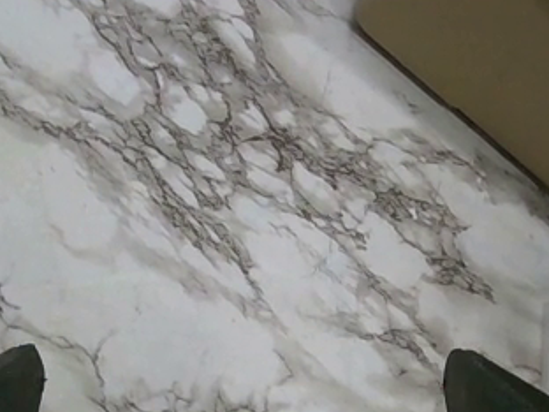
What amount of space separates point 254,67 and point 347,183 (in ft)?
0.30

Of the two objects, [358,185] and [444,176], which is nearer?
[358,185]

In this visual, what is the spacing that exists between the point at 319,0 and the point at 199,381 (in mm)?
284

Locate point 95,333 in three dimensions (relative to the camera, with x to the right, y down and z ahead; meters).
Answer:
(-0.083, 0.059, 0.315)

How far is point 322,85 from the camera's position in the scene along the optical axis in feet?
1.52

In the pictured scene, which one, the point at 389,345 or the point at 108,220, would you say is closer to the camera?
the point at 108,220

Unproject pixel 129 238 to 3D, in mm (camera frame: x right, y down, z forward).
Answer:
(-72, 16, 343)

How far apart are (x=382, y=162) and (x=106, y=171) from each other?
0.20 meters

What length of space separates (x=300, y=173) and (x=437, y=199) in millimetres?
121

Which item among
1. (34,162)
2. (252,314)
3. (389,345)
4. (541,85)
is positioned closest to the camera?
(34,162)

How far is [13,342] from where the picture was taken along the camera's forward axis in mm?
293

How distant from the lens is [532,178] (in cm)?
57.0

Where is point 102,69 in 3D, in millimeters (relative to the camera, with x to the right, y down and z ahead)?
(-90, -71, 370)

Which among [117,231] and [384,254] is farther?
[384,254]

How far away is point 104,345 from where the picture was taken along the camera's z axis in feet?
1.03

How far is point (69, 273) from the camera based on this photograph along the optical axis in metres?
0.32

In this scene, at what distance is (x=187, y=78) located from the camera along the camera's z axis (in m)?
0.40

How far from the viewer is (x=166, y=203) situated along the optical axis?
1.191 ft

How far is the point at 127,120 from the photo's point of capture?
0.37 meters

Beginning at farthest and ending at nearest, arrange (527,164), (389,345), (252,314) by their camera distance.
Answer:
(527,164)
(389,345)
(252,314)

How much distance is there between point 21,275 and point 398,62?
12.41 inches

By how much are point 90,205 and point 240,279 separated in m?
0.09

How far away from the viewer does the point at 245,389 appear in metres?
0.35
